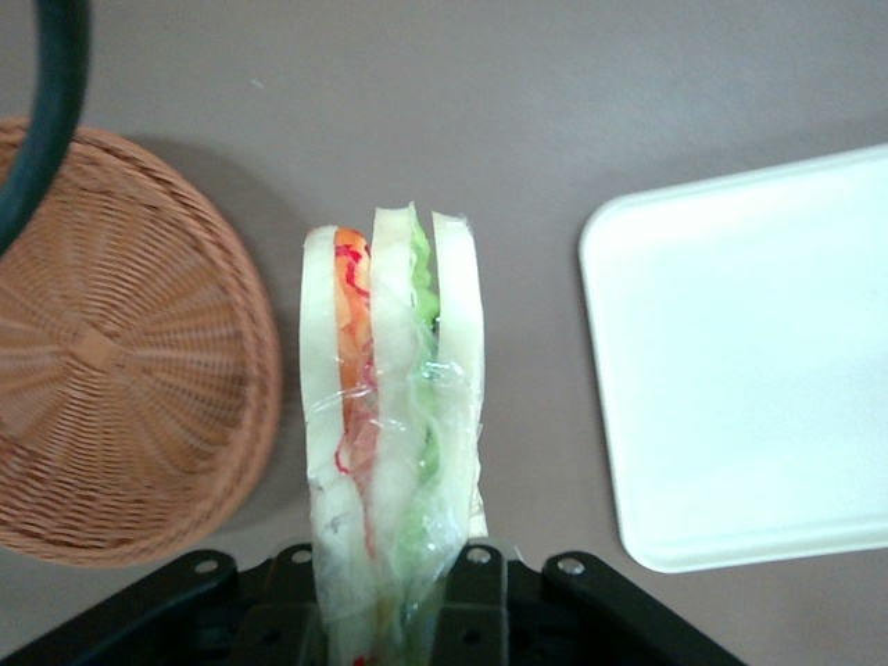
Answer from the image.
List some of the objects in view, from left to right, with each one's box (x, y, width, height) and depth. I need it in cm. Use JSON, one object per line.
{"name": "brown wicker basket", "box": [0, 129, 282, 437], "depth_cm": 37.6}
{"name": "white plastic tray", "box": [580, 146, 308, 426], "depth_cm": 35.3}

